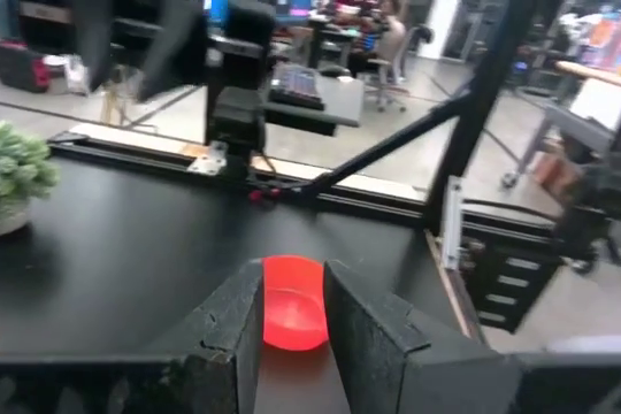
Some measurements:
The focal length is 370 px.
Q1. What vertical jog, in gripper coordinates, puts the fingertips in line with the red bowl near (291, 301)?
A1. down 20.9 cm

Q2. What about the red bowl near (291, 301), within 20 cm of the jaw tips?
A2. no

